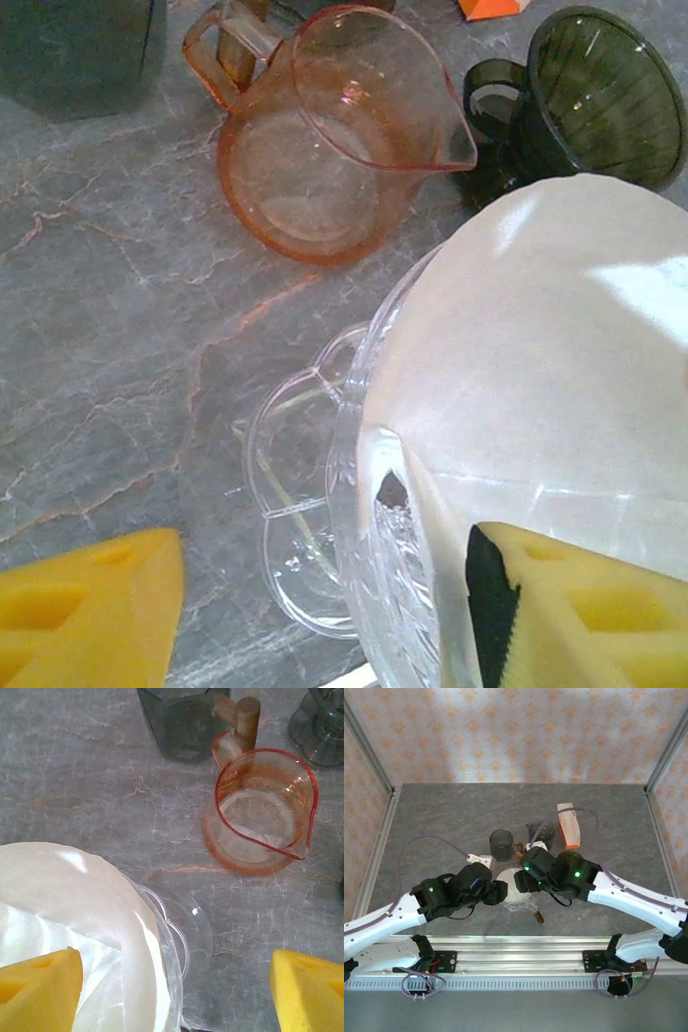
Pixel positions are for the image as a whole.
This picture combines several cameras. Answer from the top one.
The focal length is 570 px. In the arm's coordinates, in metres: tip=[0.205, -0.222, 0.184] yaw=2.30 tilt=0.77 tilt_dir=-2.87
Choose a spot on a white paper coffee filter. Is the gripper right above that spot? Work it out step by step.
White paper coffee filter: at (567, 358)
Going straight down, the gripper lands at: (173, 505)
Gap right in the image ≈ 0.064 m
Gap up in the image ≈ 0.038 m
Image right, in the arm's axes = (cos(yaw), sin(yaw)) = (cos(2.30), sin(2.30)) = (-0.666, 0.746)
Image up, in the arm's axes = (-sin(yaw), cos(yaw)) = (-0.746, -0.666)
Move = gap right * image right + gap up * image up = 0.064 * (-0.666, 0.746) + 0.038 * (-0.746, -0.666) = (-0.071, 0.022) m
Goal = tip + move = (0.205, -0.222) + (-0.071, 0.022) = (0.134, -0.200) m
Distance to move = sqrt((-0.071)^2 + 0.022^2) = 0.074 m
Lined up (within 0.02 m)? 0.074 >= 0.02, so no
